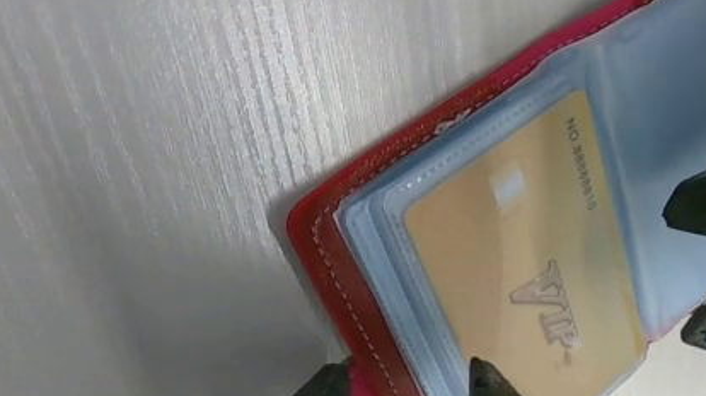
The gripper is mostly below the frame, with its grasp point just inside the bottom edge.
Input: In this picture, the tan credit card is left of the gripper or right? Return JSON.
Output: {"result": "right"}
